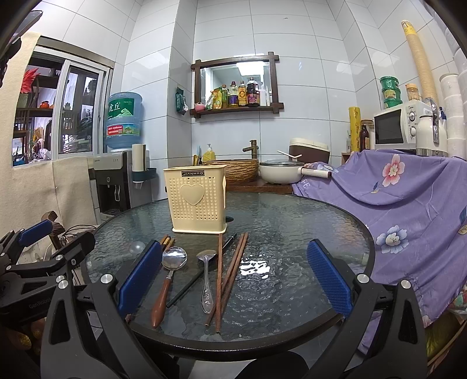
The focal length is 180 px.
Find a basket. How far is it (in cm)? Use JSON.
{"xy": [195, 188], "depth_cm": 39.3}
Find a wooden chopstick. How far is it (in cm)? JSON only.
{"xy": [234, 258], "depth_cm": 30.0}
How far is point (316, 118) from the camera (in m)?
1.284
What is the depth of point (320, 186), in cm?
88.7
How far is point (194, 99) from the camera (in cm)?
143.1
